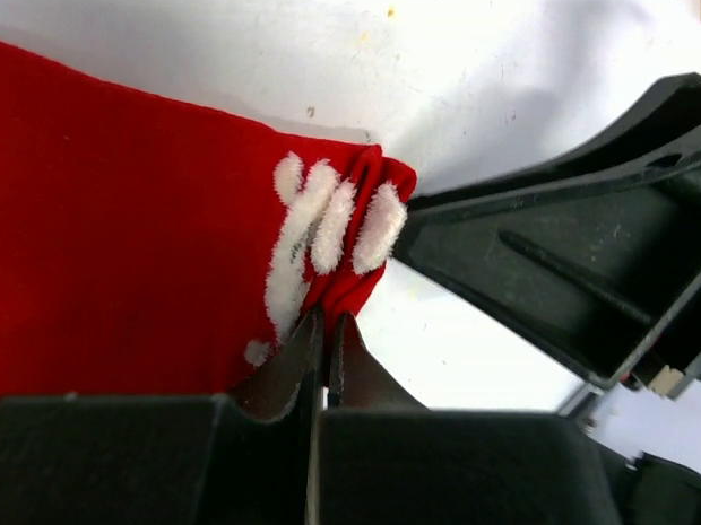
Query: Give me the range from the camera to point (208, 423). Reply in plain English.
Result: Maybe 0.035 metres.
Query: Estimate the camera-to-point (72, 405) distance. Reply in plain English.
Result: The depth is 0.033 metres.
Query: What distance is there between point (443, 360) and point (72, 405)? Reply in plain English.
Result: My estimate is 0.222 metres.
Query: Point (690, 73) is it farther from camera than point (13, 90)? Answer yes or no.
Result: Yes.
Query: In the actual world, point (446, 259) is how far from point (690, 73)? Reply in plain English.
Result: About 0.116 metres.
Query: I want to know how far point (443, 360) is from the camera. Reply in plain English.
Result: Roughly 0.239 metres from the viewpoint.
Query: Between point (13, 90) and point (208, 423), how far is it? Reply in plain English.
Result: Approximately 0.080 metres.
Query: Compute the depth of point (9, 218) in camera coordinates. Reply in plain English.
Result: Somewhere near 0.085 metres.
